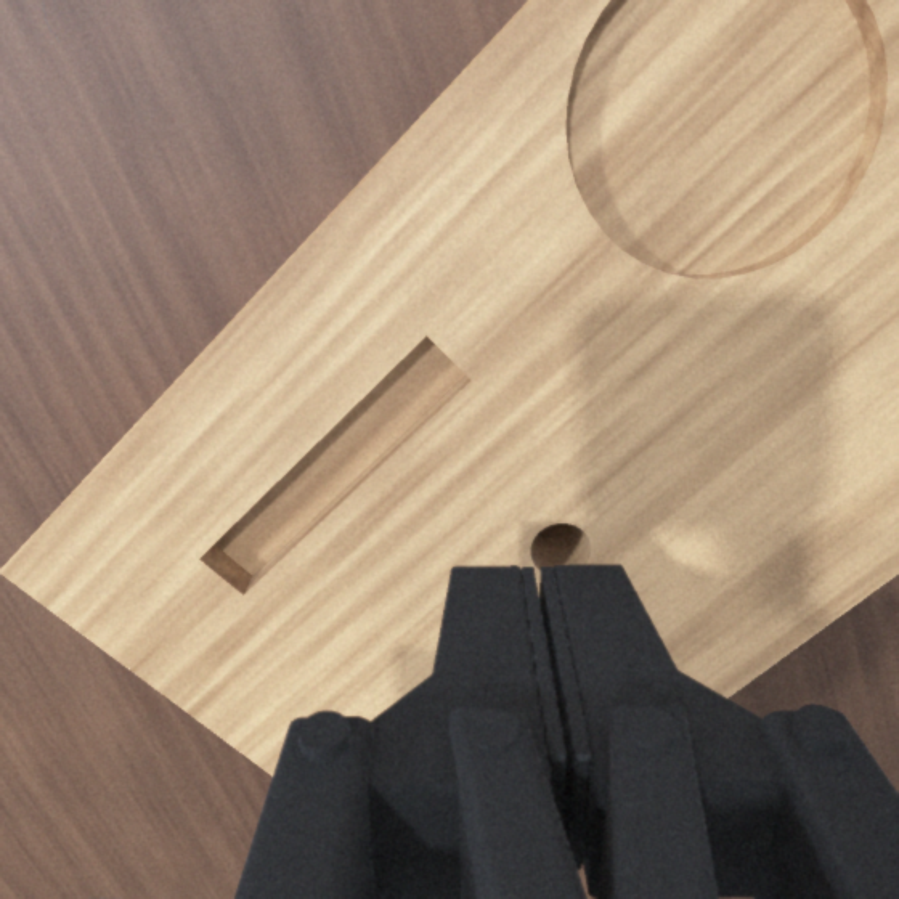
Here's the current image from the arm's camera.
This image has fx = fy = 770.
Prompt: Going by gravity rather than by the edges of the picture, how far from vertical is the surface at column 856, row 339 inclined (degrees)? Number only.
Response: 90

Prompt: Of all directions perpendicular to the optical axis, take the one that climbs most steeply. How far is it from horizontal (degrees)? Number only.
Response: 20

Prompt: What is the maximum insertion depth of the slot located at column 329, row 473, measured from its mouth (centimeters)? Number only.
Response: 0.8

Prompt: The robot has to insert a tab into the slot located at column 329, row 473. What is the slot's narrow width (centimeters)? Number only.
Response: 1.1

